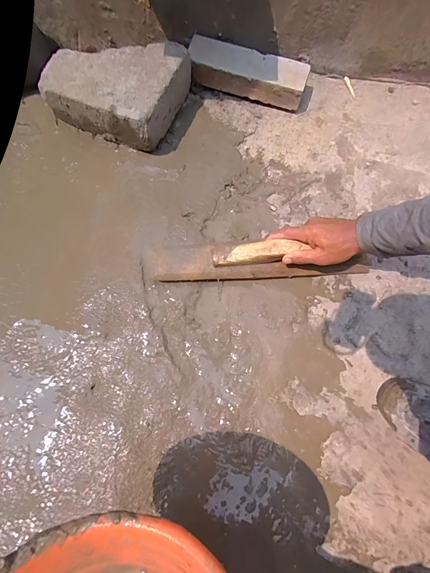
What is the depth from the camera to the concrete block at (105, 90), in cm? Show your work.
Edge pixels: (37, 85), (190, 85)
Actual size across the view ≈ 30.9 cm
Size in the image = 190 - 37 = 153 px
Focal length ≈ 300 px
Depth = focal length * actual size / size in the image = 300 * 30.9 / 153 = 60.6 cm
